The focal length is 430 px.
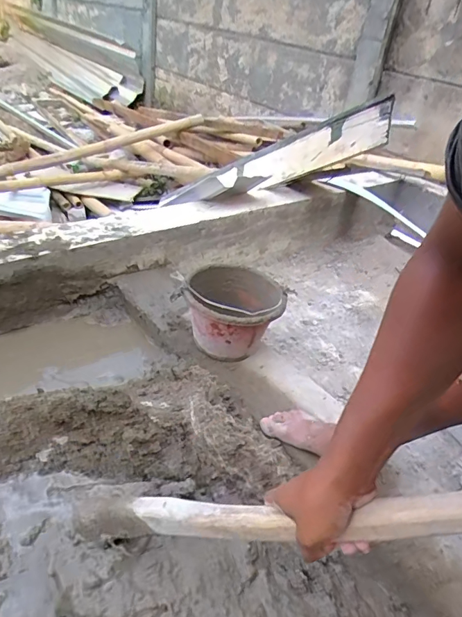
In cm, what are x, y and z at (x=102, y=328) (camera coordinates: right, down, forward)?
(-36.3, 5.6, 122.3)

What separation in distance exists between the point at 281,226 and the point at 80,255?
0.84 m

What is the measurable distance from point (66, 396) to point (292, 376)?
20.59 inches

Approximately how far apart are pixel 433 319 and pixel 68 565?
581mm

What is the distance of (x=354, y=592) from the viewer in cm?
73.8

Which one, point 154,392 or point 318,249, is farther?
point 318,249

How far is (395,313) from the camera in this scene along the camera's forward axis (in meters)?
0.40

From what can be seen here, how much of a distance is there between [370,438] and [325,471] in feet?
0.17

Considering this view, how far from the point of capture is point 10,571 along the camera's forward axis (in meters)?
0.68

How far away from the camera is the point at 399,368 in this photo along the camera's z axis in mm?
388

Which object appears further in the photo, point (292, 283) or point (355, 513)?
point (292, 283)

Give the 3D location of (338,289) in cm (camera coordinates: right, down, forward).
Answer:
(41.9, -7.5, 169.6)

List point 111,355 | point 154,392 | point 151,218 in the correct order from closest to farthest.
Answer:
1. point 154,392
2. point 111,355
3. point 151,218

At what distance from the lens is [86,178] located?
2626 mm

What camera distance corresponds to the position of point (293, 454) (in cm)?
86.1

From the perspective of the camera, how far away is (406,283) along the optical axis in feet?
1.30

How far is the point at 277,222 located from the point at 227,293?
66.9 cm

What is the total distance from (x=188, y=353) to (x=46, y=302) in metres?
0.43

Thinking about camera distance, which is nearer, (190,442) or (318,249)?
(190,442)

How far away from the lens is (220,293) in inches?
44.36

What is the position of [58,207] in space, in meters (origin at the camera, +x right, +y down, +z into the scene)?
(-0.995, -0.583, 2.504)

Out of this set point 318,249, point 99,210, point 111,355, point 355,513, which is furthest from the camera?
point 99,210

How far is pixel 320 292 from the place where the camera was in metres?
1.67
